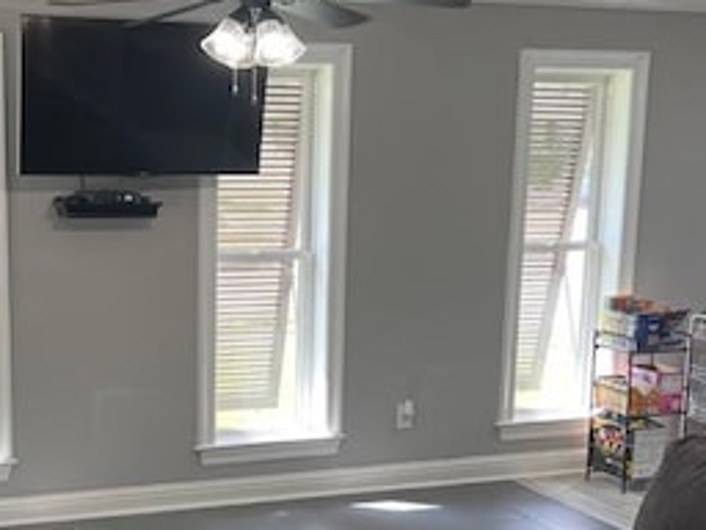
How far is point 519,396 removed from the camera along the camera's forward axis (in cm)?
662

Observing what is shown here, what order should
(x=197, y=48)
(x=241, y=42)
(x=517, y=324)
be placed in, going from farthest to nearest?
(x=517, y=324) → (x=197, y=48) → (x=241, y=42)

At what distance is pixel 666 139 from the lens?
6.64 metres

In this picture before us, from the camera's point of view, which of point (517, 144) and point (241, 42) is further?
point (517, 144)

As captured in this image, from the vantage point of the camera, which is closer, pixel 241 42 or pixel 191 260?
pixel 241 42

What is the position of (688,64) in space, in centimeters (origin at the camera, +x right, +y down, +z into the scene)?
(165, -98, 664)

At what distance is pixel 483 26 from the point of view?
20.0 feet

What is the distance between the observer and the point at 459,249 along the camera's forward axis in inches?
244

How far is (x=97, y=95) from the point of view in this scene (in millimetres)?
5167

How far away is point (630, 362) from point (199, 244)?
2.27 metres

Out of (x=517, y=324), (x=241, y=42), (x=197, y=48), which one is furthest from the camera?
(x=517, y=324)

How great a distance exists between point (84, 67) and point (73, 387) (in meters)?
1.37

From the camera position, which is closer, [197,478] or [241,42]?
[241,42]

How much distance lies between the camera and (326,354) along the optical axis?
595 cm

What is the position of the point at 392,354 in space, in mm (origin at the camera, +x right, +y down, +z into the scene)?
(189, 441, 6117)

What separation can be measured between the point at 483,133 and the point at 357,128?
68 cm

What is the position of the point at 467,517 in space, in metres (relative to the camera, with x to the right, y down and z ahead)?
(0.52, 1.16, 5.74)

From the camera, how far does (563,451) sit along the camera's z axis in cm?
661

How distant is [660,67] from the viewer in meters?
6.57

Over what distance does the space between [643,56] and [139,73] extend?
104 inches

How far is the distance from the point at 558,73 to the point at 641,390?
1607 millimetres

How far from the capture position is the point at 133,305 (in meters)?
5.46

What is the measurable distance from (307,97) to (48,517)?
7.36 feet
